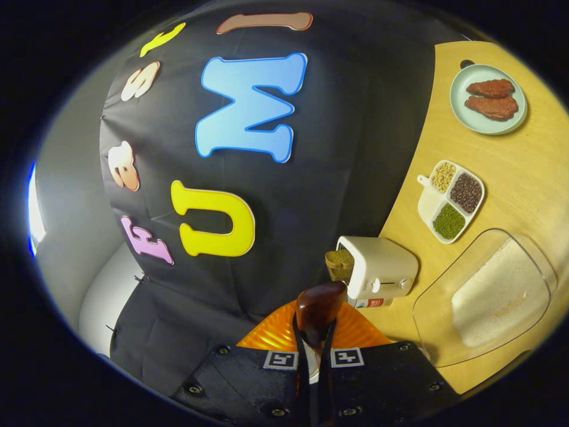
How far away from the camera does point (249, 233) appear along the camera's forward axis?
626mm

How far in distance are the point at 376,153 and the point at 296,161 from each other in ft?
0.700

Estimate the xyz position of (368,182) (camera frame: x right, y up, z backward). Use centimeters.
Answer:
(22.9, 9.9, -47.7)

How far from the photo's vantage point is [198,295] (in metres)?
0.790

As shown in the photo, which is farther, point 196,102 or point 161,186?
point 161,186

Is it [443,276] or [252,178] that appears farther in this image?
[252,178]

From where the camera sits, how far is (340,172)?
1.564ft

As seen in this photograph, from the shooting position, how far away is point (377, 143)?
1.364 ft

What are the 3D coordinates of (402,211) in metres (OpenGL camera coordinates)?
(0.325, 0.008, -0.452)

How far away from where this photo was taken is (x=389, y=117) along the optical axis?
37.0 centimetres

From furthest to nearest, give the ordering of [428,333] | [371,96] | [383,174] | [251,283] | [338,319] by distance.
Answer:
[251,283] → [383,174] → [371,96] → [428,333] → [338,319]

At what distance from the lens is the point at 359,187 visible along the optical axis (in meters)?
0.490

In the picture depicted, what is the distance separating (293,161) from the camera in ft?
1.584

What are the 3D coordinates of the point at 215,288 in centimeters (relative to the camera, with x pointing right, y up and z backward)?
(-32.9, -38.3, -77.2)

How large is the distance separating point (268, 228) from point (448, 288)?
53.6 centimetres

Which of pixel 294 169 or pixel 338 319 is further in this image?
pixel 294 169

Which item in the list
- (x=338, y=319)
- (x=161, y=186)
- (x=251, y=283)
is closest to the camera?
(x=338, y=319)

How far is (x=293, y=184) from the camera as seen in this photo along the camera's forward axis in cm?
51.9

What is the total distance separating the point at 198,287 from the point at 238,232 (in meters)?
0.442

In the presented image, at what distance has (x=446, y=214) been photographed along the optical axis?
27.4 centimetres

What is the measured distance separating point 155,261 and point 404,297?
104.9cm

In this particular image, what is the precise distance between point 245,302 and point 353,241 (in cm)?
62.4

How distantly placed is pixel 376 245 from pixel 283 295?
50.8 centimetres
